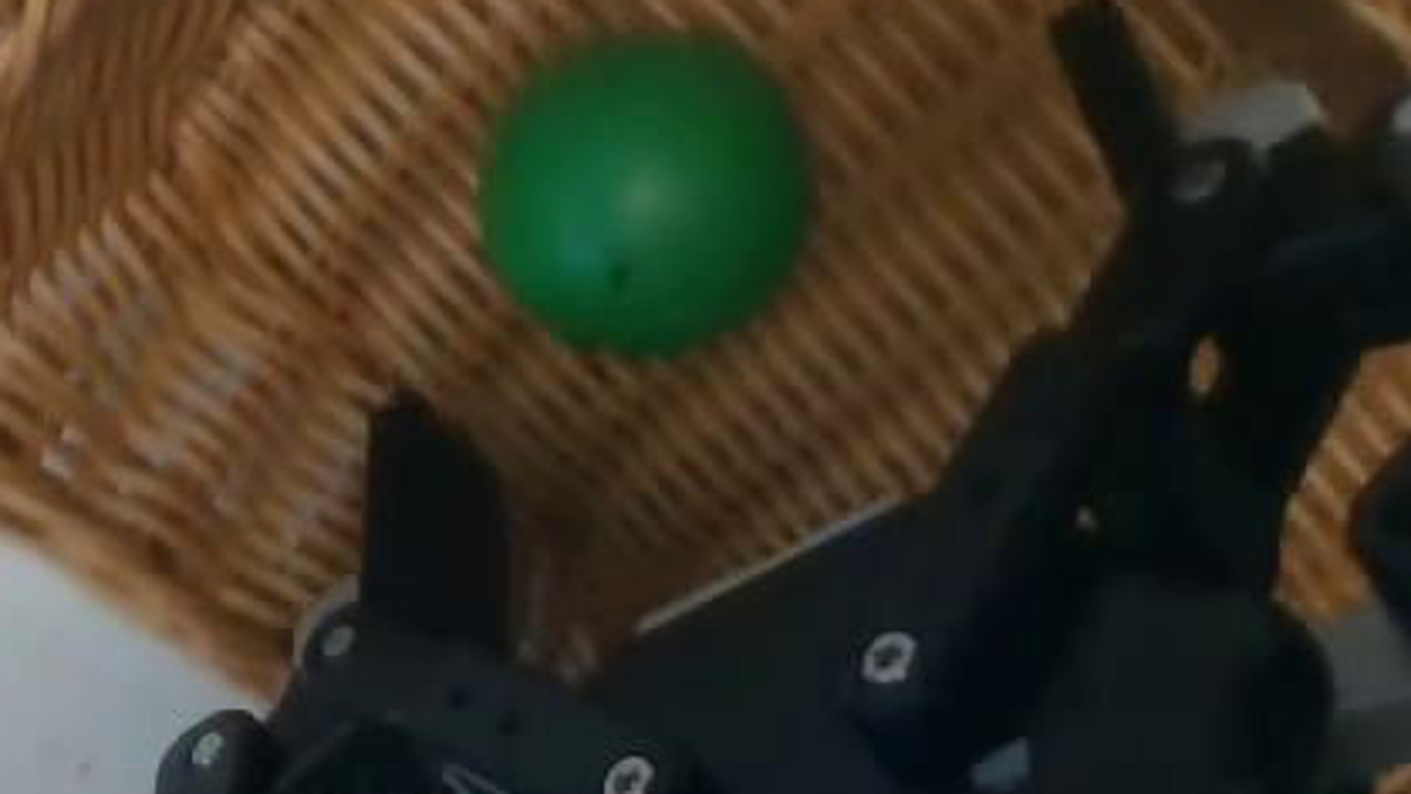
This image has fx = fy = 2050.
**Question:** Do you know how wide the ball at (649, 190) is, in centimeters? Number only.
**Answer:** 4.5

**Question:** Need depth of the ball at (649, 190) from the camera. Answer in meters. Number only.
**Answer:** 0.261

